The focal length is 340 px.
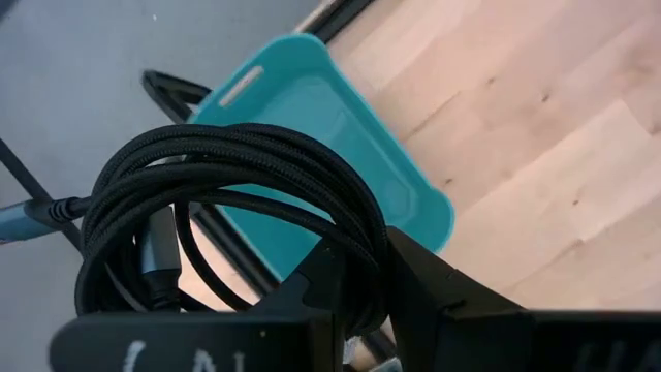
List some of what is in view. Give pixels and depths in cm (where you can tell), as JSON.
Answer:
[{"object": "tray", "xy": [309, 114], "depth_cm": 32.2}, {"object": "held black cable", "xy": [228, 186]}]

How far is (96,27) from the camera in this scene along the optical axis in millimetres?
1115

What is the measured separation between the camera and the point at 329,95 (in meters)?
0.317

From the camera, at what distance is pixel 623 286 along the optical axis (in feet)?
1.021

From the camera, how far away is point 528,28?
0.289 meters

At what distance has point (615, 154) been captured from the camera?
0.296 m

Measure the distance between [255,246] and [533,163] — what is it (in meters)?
0.258

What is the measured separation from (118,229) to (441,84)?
0.288 m

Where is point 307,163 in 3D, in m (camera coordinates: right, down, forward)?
(-0.007, -0.007, 0.087)

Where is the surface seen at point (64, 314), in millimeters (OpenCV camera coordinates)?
(-1068, 498, 1315)

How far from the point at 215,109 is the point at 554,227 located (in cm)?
32.0

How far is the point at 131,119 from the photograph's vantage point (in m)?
1.153

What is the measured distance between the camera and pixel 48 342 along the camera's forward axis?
134.7 cm

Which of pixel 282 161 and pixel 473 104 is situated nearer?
pixel 282 161

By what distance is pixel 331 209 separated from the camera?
0.284 feet

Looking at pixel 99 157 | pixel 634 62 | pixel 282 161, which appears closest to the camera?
pixel 282 161

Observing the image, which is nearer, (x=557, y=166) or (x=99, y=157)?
(x=557, y=166)

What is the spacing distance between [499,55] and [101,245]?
1.061 feet
